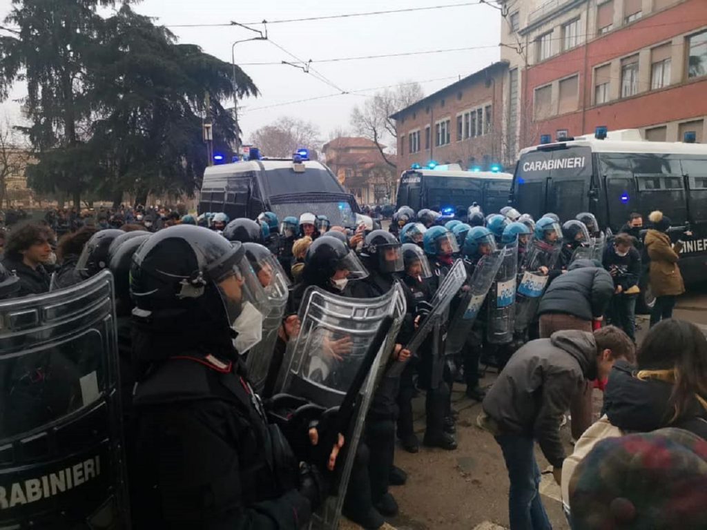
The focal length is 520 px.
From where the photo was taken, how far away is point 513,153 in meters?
28.1

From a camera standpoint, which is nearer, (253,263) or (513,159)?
(253,263)

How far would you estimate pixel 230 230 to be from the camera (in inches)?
269

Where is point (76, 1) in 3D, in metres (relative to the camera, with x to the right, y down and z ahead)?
(-13.57, -12.89, 25.42)

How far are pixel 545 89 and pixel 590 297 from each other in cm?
2840

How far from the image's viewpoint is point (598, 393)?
5582 mm

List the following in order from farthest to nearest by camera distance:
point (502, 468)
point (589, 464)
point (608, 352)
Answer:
point (502, 468)
point (608, 352)
point (589, 464)

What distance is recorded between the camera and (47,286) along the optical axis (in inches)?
181

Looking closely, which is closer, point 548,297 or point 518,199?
point 548,297

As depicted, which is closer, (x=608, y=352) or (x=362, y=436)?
(x=608, y=352)

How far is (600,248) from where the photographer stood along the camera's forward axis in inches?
281

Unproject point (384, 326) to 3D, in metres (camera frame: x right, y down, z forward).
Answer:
(0.11, 0.22, 1.82)

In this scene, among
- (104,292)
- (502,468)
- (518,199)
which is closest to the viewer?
(104,292)

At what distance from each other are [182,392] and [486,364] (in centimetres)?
542

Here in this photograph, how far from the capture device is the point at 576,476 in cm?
106

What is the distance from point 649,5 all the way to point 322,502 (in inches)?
1081

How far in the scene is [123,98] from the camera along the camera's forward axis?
2495 cm

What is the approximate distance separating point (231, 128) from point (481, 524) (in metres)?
27.7

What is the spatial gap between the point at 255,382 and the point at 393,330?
863 mm

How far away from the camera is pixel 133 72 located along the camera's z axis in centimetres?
2552

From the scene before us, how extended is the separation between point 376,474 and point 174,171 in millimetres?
25513

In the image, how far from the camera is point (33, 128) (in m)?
25.6

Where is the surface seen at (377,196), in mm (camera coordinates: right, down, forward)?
(2197, -6337, 47906)
